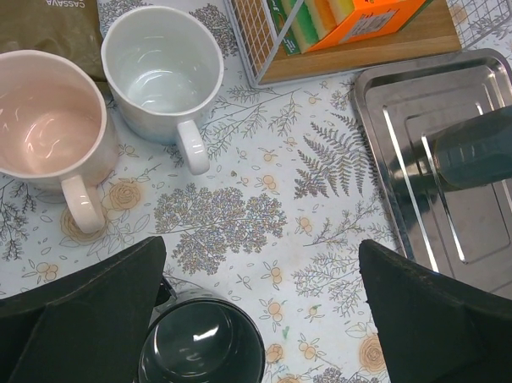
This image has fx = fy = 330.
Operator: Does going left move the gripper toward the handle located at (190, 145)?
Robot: yes
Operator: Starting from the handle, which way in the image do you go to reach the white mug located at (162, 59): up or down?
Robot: up
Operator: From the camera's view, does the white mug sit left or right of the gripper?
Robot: left
